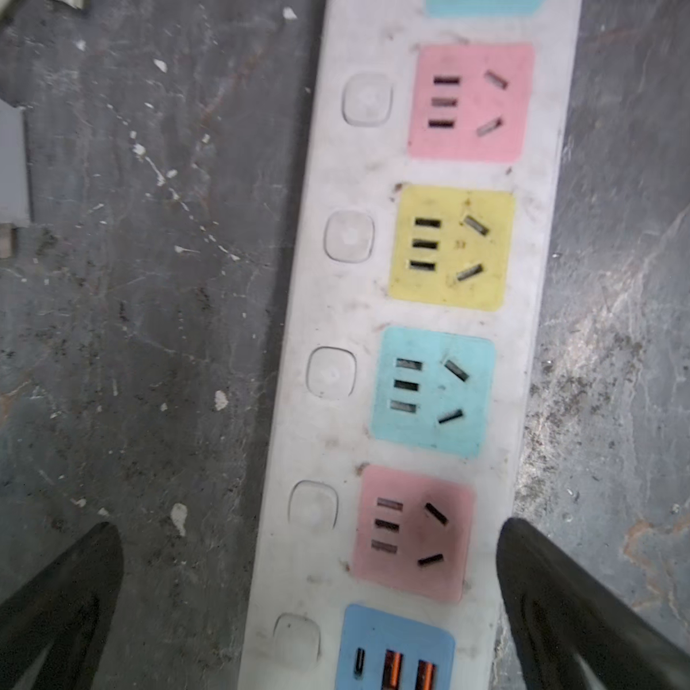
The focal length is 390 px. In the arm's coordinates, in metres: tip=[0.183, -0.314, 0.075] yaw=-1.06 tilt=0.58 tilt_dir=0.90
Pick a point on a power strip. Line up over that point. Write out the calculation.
Power strip: at (439, 96)
Where the gripper would land: (331, 502)
Offset right in the picture ~ 0.036 m
Offset up in the picture ~ 0.119 m
Picture right, in the arm's axes = (cos(yaw), sin(yaw)) = (cos(-1.06), sin(-1.06)) = (0.489, -0.872)
Picture up, in the arm's axes = (-sin(yaw), cos(yaw)) = (0.872, 0.489)
Move = offset right * picture right + offset up * picture up = 0.036 * (0.489, -0.872) + 0.119 * (0.872, 0.489) = (0.121, 0.027) m
New position = tip + move = (0.183, -0.314) + (0.121, 0.027) = (0.304, -0.287) m
Length of the move = sqrt(0.121**2 + 0.027**2) = 0.124 m
Already lined up (within 0.02 m)? 0.124 >= 0.02, so no
